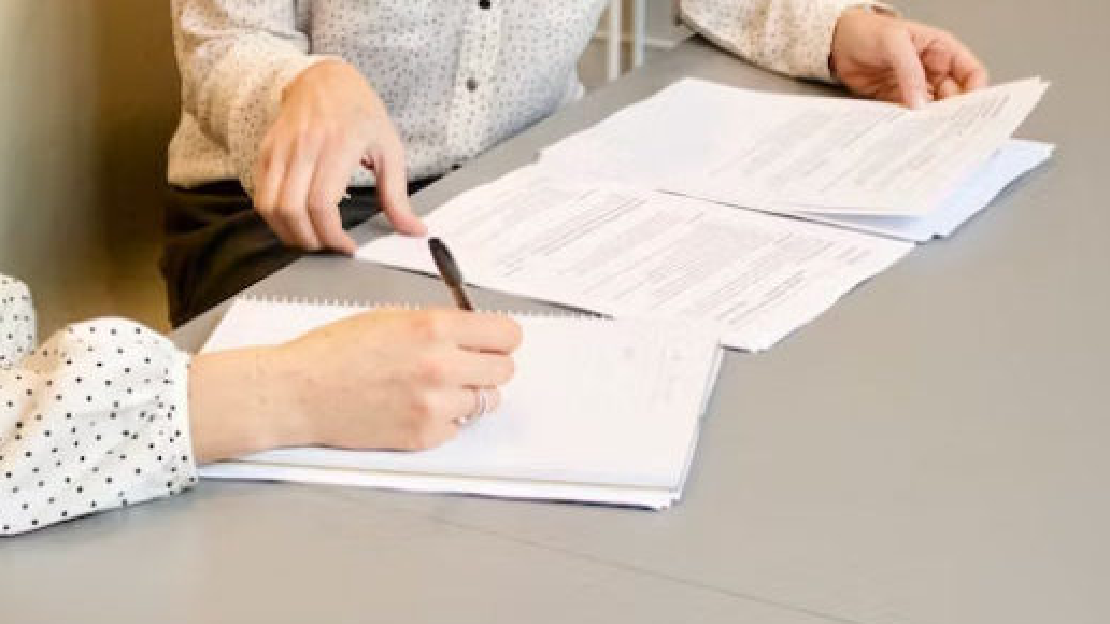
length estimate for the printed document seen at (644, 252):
26 cm
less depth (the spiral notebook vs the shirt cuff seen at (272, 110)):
The spiral notebook
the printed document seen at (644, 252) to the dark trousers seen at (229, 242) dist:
29 cm
